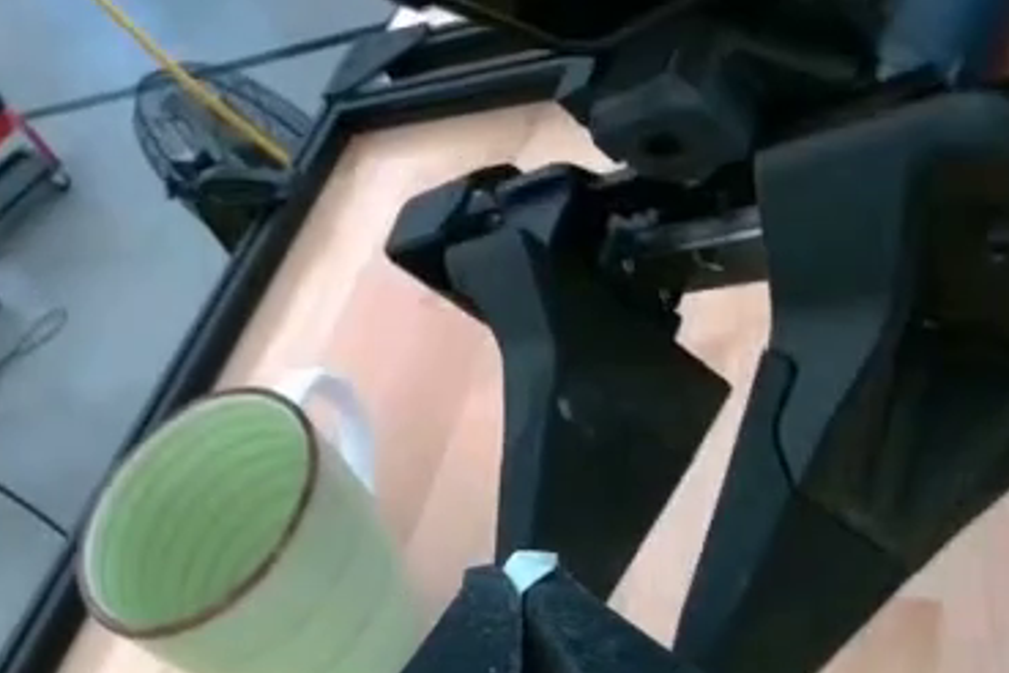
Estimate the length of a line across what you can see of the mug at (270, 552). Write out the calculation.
Real size ≈ 9.2 cm
Opposite edges: (87, 601), (380, 524)
Size in pixels = √((380 − 87)² + (601 − 524)²) = 303 px
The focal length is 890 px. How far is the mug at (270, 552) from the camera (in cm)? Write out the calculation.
Depth = focal length × real size ÷ size in pixels = 890 × 9.2 ÷ 303 = 27.0 cm
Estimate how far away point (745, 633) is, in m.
0.109
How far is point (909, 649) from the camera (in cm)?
25.7
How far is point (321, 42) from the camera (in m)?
2.806
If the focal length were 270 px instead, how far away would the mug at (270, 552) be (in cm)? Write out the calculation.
Depth = focal length × real size ÷ size in pixels = 270 × 9.2 ÷ 303 = 8.2 cm
